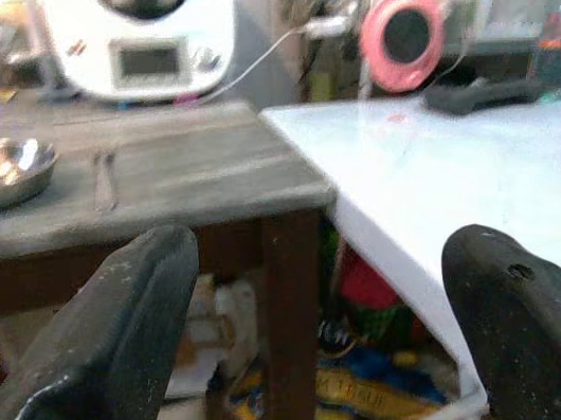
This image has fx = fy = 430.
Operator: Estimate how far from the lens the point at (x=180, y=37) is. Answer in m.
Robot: 0.734 metres.
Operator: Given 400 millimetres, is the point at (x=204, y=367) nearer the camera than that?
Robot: No.
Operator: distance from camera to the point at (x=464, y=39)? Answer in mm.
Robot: 773 millimetres.
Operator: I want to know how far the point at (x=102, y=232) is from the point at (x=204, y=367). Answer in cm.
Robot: 56.6 centimetres.
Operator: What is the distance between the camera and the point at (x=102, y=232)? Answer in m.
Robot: 0.359 metres.
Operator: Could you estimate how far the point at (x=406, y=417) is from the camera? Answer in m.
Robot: 0.780 metres.
